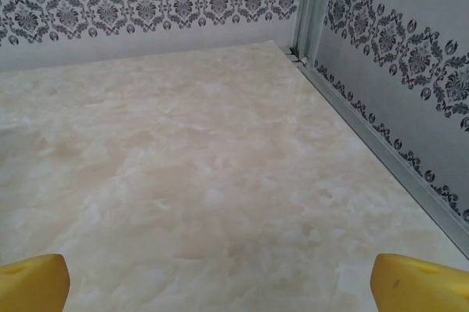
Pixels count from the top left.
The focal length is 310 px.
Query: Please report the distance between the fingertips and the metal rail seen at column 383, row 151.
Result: Approximately 0.372 metres.
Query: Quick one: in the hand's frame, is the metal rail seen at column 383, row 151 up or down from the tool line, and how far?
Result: 0.096 metres down.
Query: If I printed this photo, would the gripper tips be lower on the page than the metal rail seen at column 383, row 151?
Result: Yes.
